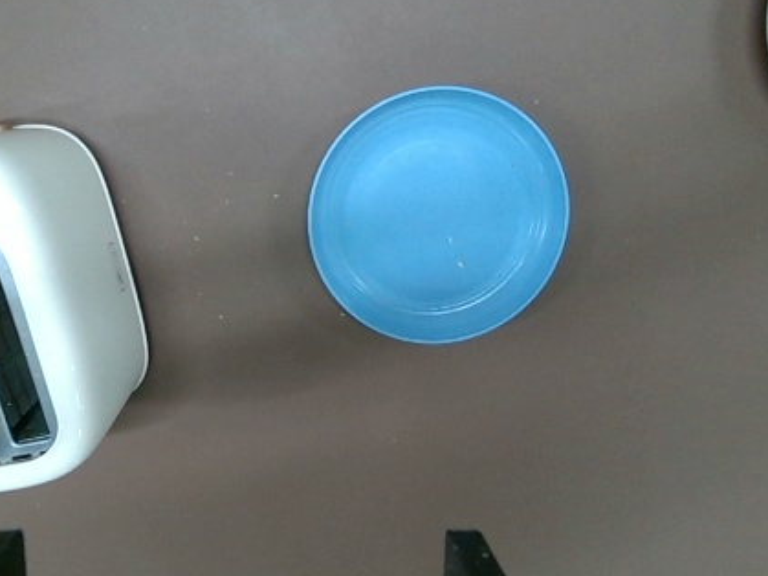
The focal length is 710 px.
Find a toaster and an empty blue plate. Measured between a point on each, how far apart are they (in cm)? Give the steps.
Toaster: at (76, 250), depth ≈ 45.7 cm
Empty blue plate: at (437, 215), depth ≈ 55.5 cm
Difference in the image plane ≈ 25.5 cm
Depth difference = 55.5 - 45.7 = 9.8 cm
Distance = √(difference in the image plane² + depth difference²) = √(25.5² + 9.8²) = 27.3 cm
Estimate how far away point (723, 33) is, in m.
0.522
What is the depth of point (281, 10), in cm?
52.7
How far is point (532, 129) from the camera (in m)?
0.521
